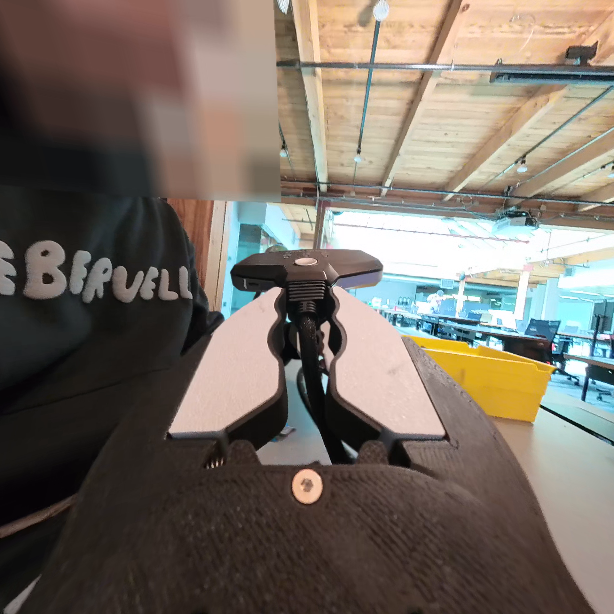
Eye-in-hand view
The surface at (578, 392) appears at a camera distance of 371.6 centimeters.
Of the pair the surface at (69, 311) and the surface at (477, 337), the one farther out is the surface at (477, 337).
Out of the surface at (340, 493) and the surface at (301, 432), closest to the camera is the surface at (340, 493).
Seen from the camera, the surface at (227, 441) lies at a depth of 6.3 centimeters.
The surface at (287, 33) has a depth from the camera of 253.2 centimeters.
